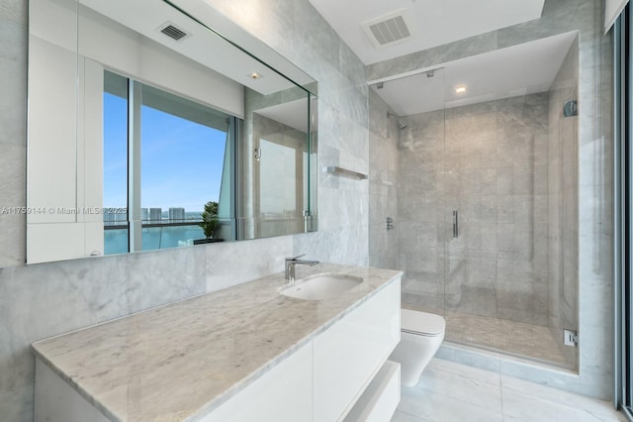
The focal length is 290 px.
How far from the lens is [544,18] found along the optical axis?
6.55 feet

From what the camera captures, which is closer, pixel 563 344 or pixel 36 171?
pixel 36 171

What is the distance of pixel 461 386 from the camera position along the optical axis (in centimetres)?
200

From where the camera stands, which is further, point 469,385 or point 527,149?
point 527,149

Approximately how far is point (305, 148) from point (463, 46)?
158 cm

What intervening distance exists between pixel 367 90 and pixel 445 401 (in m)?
2.54

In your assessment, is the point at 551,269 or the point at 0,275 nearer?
the point at 0,275

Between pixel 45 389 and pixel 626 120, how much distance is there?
288cm

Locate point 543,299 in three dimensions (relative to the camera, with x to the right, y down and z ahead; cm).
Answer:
(195, 76, 249)

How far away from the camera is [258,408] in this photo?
66 centimetres

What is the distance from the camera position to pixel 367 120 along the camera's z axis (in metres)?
2.71

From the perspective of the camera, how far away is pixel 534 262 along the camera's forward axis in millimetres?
2574

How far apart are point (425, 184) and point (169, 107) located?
241 centimetres

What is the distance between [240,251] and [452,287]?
7.31 ft

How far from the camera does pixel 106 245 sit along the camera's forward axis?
2.90 feet

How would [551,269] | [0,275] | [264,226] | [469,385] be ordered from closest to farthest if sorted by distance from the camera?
[0,275], [264,226], [469,385], [551,269]

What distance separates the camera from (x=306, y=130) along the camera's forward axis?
1864 millimetres

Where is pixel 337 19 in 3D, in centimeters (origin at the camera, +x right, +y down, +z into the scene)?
(15, -136, 205)

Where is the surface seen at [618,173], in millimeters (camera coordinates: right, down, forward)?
(1848, -227, 1769)

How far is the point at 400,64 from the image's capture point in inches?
101

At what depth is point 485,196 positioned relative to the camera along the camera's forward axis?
2764 mm

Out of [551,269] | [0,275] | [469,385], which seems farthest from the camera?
[551,269]

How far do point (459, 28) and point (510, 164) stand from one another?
1313 mm
